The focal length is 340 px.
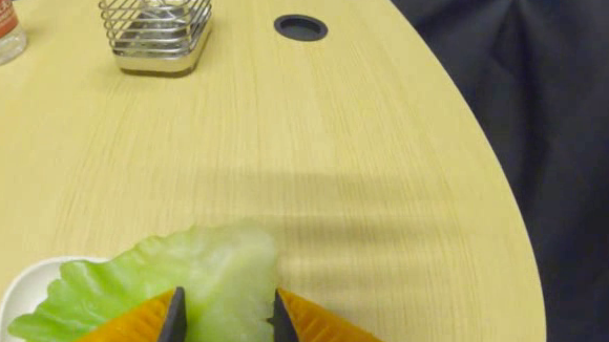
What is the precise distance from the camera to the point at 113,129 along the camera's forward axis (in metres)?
0.215

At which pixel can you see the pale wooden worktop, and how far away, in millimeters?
[286, 130], 239 millimeters

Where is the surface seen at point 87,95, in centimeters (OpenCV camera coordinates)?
(-17.5, -7.0, 22.9)

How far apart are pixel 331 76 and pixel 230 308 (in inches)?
8.82

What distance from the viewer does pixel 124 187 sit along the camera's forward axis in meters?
0.192

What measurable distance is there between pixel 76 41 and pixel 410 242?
0.371m

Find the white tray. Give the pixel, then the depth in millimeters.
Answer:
(23, 300), 125 millimeters

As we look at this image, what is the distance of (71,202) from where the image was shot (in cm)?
17.7

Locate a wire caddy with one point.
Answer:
(160, 17)

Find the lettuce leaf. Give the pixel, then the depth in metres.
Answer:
[204,290], 0.142 metres

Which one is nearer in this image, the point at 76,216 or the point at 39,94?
the point at 76,216

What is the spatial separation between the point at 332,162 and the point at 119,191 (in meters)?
0.142

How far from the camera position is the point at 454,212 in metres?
0.222

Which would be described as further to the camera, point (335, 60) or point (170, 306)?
point (335, 60)

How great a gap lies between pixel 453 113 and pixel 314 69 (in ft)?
0.436

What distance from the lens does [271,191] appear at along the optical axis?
209 millimetres

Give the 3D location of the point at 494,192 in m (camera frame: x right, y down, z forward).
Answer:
(0.153, 0.022, 0.238)

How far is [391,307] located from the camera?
17.8 centimetres

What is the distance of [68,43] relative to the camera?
0.264 meters

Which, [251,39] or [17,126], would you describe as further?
[251,39]

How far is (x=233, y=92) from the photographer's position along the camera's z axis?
0.252m
